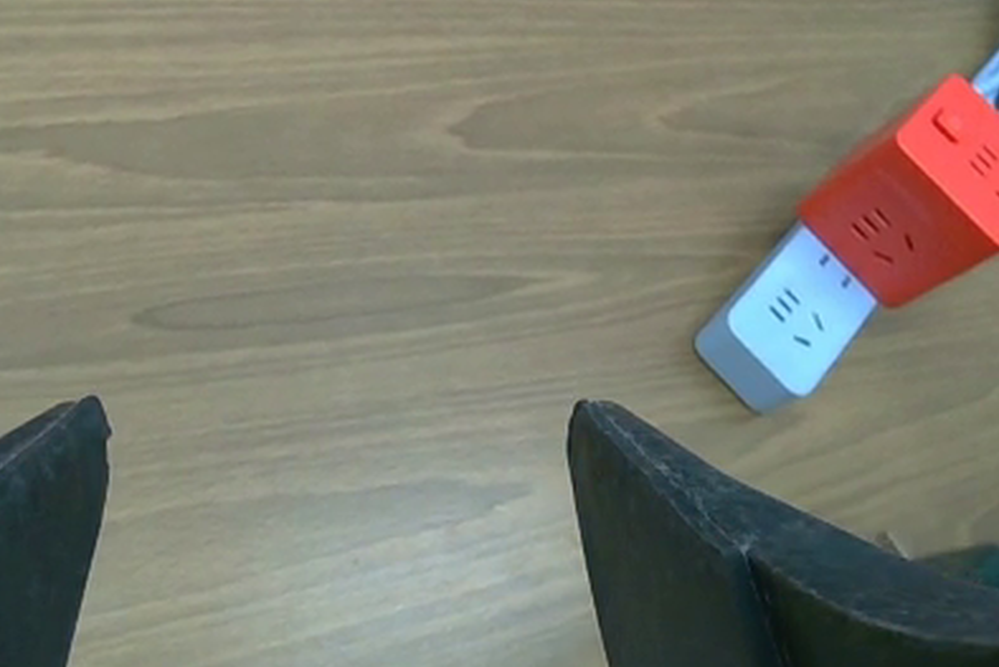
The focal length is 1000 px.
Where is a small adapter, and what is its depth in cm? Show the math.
Location: (784, 328)
Edges: (743, 286), (830, 364)
Size in the image = sqrt((830 - 743)^2 + (364 - 286)^2) = 117 px
True size: about 4.6 cm
Depth = focal length * true size / size in the image = 1000 * 4.6 / 117 = 39.3 cm
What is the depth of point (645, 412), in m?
0.387
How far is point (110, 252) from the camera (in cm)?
34.6
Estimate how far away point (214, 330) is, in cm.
34.6
